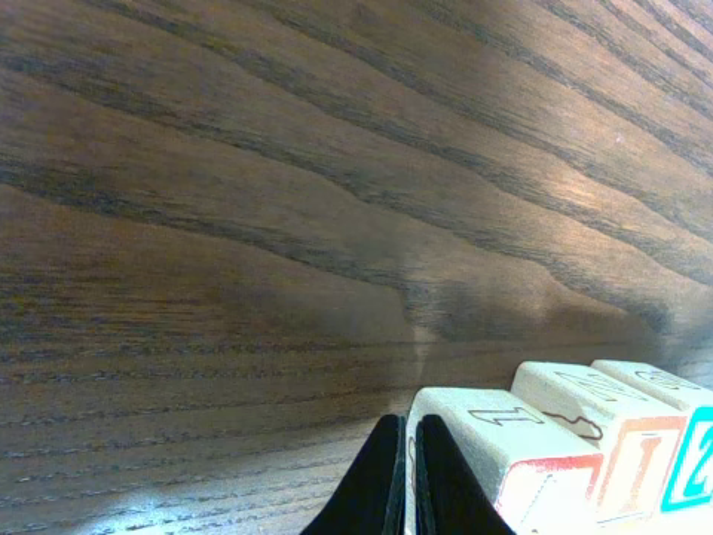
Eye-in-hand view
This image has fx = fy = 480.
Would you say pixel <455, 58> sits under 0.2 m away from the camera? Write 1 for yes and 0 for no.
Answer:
1
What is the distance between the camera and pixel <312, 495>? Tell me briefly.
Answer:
0.102 m from the camera.
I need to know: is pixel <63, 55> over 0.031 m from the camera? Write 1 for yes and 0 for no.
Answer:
1
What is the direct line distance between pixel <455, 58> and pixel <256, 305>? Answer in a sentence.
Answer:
The distance is about 0.060 m.
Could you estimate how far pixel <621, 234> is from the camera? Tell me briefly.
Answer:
0.127 m or so.
